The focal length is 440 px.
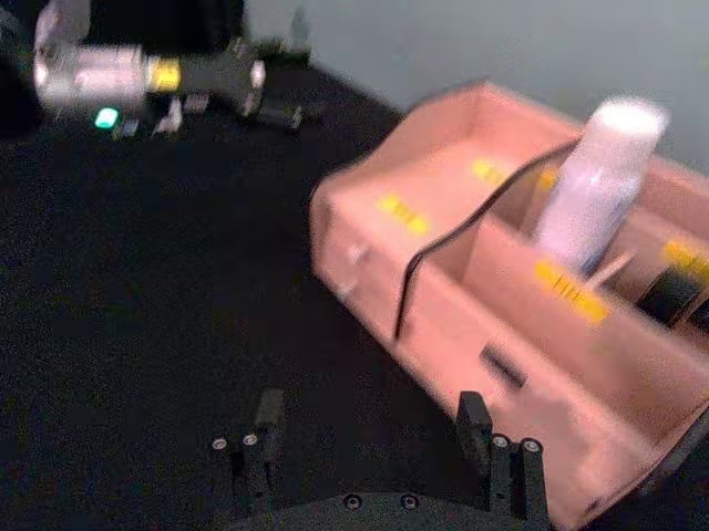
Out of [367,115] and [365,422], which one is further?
[367,115]

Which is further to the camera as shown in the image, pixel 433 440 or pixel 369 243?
pixel 369 243

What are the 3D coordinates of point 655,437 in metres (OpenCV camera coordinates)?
(0.178, 0.101, 0.253)

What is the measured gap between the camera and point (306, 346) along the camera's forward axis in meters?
0.344

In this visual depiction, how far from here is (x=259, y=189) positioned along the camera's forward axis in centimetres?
49.7

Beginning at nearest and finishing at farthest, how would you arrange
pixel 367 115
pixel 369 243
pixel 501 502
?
pixel 501 502 → pixel 369 243 → pixel 367 115

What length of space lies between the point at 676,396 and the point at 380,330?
0.195 meters

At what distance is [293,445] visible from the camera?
11.32 inches

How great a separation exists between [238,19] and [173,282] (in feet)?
2.532

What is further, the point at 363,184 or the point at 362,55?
the point at 362,55

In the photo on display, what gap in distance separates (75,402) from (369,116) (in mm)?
517

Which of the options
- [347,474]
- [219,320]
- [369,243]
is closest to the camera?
[347,474]

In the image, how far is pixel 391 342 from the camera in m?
0.345

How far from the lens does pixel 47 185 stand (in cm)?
48.6

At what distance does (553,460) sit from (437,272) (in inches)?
5.31

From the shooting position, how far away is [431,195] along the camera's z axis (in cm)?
35.8

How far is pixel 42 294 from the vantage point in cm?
37.1

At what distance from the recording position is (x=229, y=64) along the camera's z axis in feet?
1.255

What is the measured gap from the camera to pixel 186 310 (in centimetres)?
36.6

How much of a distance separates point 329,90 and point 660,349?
0.616m

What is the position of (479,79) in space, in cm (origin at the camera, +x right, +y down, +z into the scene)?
(15.7, -23.0, 53.3)

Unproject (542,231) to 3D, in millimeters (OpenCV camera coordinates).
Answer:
(123, -22, 281)

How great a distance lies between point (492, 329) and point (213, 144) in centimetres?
45.5
